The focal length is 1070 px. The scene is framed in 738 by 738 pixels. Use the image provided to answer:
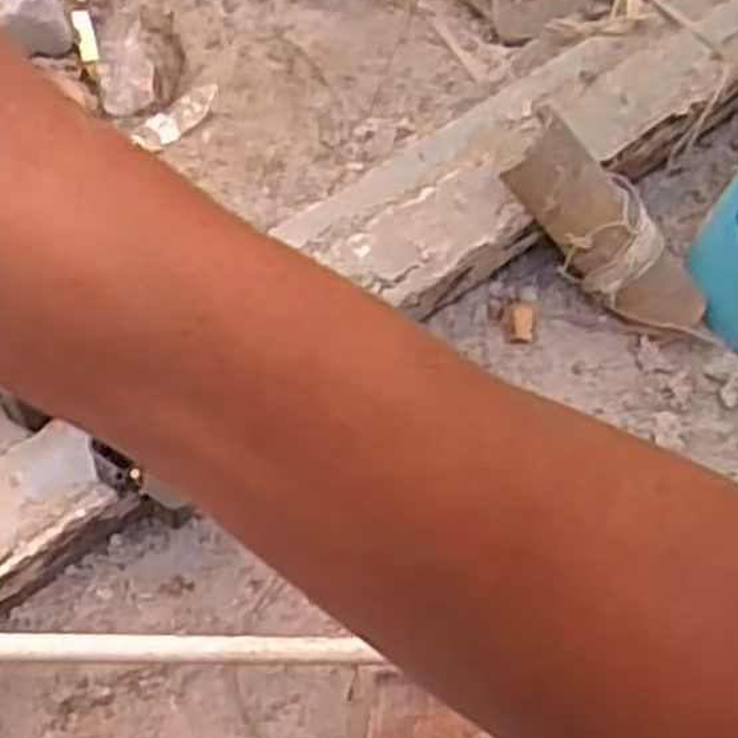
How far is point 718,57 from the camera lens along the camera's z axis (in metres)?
0.882

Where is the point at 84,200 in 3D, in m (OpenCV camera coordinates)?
(-0.041, -0.024, 0.155)

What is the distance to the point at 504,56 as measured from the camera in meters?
0.961

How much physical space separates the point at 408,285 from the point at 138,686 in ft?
1.058

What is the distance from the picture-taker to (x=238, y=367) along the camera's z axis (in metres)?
0.169

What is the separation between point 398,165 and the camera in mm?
818

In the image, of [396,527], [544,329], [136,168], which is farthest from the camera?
[544,329]

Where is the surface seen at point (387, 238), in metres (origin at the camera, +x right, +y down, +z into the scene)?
(0.013, -0.091, 0.766)

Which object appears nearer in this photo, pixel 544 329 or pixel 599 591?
pixel 599 591

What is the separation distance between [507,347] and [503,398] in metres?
0.621

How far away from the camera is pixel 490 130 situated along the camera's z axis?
832 mm

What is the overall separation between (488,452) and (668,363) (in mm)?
671

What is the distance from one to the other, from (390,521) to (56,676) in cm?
52.9

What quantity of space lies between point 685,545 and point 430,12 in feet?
2.848

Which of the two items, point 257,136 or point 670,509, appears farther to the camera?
point 257,136

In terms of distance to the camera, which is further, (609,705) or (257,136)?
(257,136)

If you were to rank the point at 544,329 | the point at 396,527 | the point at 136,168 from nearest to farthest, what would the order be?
the point at 136,168 → the point at 396,527 → the point at 544,329

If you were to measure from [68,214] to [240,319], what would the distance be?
3.0 centimetres

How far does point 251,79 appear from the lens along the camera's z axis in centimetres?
92.0

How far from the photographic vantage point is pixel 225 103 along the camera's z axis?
908mm

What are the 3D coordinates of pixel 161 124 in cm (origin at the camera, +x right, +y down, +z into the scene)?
(-17.4, -20.3, 91.3)

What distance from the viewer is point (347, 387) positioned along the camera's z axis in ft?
0.570

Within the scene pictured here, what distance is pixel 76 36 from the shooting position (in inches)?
37.57
